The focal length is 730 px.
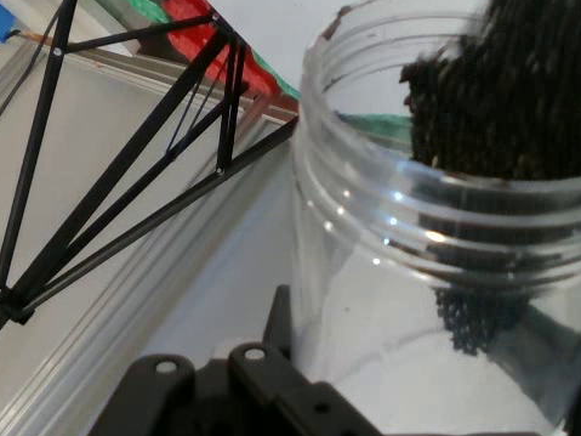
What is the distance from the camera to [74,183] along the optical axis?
5.833 ft

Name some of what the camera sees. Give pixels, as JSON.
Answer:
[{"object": "jar", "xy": [444, 265]}]

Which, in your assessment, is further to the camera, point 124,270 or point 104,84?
point 104,84

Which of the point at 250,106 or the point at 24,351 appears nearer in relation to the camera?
the point at 250,106

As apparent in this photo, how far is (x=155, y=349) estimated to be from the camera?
109.9cm

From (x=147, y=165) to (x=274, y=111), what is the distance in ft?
1.373

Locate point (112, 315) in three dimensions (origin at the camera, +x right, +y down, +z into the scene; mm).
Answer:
(-273, 149, 1125)

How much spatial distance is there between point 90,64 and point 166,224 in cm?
114.7

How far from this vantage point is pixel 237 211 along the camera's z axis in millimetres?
1152

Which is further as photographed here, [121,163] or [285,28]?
[121,163]

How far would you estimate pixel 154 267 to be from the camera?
1.138 metres

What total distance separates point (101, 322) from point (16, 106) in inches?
67.68

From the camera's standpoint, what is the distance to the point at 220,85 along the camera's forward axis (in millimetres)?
1303

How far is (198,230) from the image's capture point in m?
1.148

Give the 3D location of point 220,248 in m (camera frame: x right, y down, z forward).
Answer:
(-0.109, 0.047, 1.136)

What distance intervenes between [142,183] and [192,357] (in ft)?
0.832

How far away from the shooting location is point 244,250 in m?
1.094

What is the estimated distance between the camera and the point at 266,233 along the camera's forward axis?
3.552 ft
